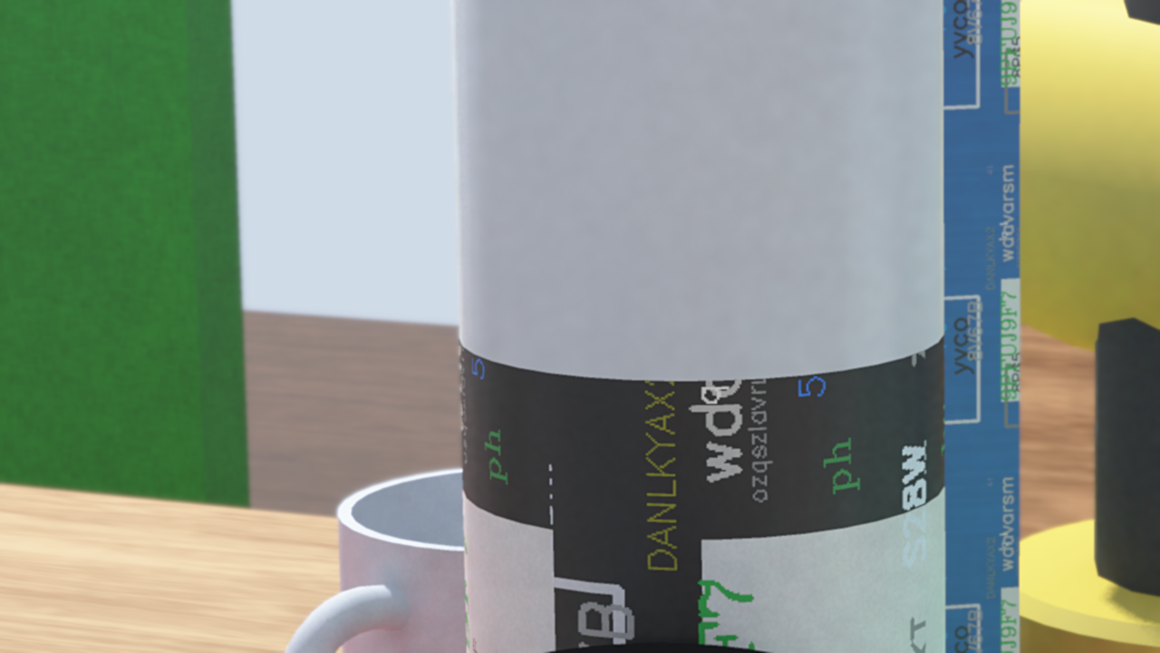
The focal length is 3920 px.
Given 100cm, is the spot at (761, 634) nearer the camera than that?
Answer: Yep.
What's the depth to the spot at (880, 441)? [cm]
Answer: It's 68.4cm away.
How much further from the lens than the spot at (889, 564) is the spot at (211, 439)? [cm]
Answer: 252.0cm farther.
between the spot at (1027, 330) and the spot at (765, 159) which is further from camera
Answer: It's the spot at (1027, 330).
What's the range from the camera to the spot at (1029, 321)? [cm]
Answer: It's roughly 102.9cm from the lens.
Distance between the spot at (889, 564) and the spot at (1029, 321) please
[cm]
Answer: Close to 34.8cm.
